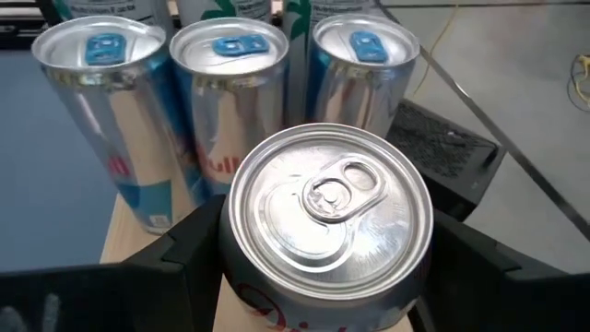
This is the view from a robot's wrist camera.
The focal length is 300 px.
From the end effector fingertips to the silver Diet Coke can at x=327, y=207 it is 3 centimeters.
